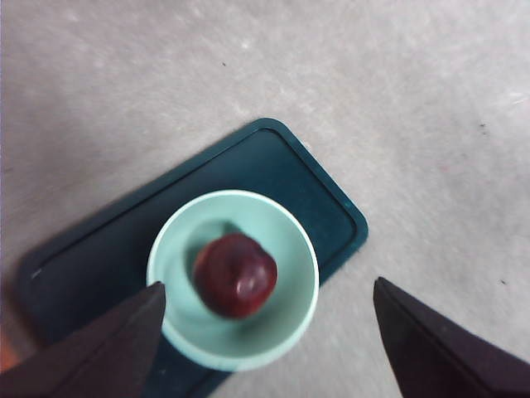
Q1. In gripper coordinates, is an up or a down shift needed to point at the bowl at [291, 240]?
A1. Down.

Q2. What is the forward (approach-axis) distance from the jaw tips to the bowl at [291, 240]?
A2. 165 mm.

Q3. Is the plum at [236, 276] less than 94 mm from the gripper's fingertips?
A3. No.

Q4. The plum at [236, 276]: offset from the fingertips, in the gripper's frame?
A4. 25 mm to the left, then 71 mm down, then 121 mm forward.

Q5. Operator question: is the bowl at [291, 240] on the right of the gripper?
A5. Yes.

